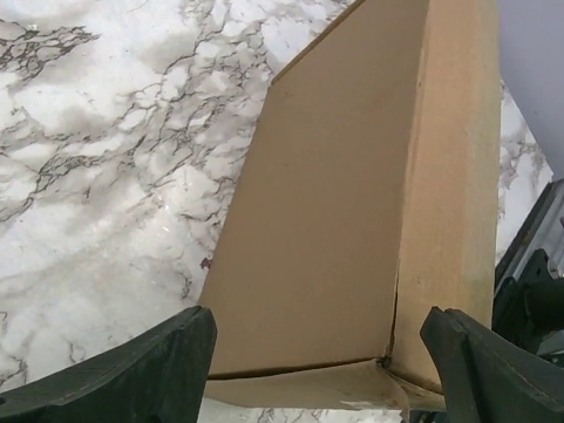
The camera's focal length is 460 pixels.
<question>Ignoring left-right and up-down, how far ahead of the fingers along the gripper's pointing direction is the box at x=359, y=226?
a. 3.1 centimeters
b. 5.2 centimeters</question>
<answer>b</answer>
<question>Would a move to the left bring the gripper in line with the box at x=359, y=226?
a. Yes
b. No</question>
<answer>b</answer>
